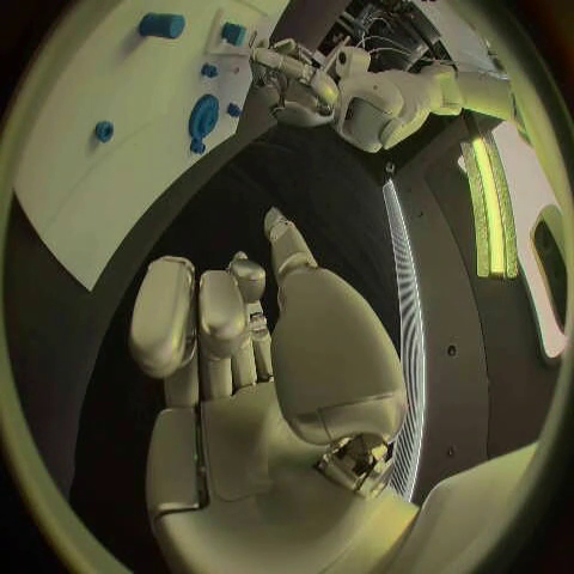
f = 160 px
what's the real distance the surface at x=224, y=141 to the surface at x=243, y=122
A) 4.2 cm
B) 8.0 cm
B)
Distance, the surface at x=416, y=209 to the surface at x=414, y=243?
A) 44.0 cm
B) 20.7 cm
A)
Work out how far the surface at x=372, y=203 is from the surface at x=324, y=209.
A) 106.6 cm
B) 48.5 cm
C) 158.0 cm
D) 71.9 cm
A)
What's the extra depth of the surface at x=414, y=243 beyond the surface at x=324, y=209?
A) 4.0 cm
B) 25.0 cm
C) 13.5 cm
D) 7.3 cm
B)
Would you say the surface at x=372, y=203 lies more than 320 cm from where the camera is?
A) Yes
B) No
B)
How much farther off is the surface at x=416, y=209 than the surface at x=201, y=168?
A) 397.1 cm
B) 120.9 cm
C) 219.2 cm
B)
